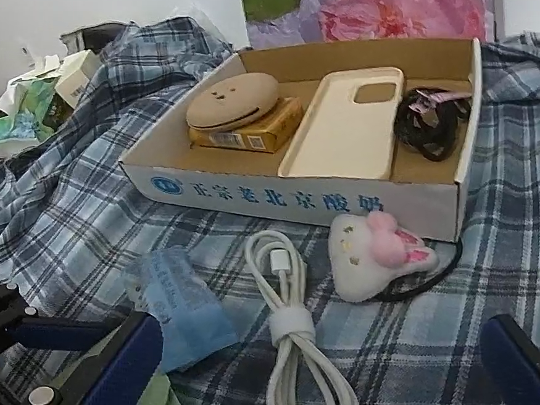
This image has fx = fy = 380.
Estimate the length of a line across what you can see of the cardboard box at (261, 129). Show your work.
True span ~ 8.2 cm
Endpoints: (208, 147), (302, 117)
Span in pixels = sqrt((302 - 208)**2 + (147 - 117)**2) = 99 px
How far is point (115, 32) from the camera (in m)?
0.534
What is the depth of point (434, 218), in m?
0.174
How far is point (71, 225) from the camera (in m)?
0.293
